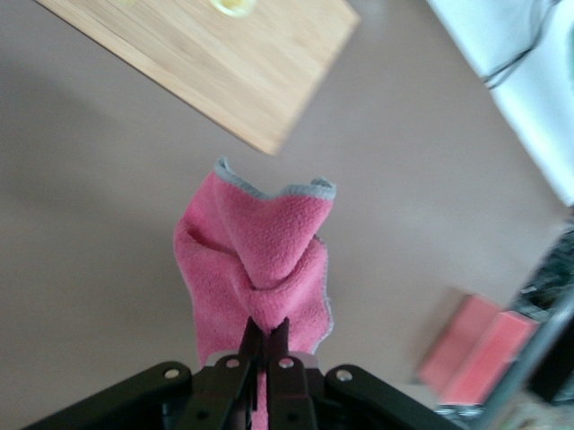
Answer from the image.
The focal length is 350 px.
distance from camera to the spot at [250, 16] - 43.5cm
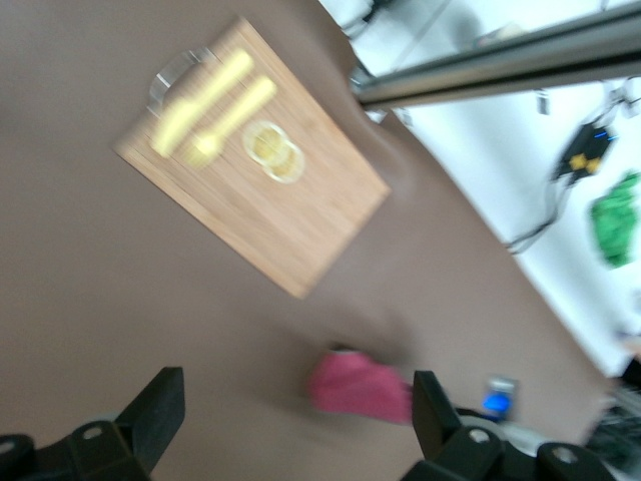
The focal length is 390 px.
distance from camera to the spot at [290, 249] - 60.4cm
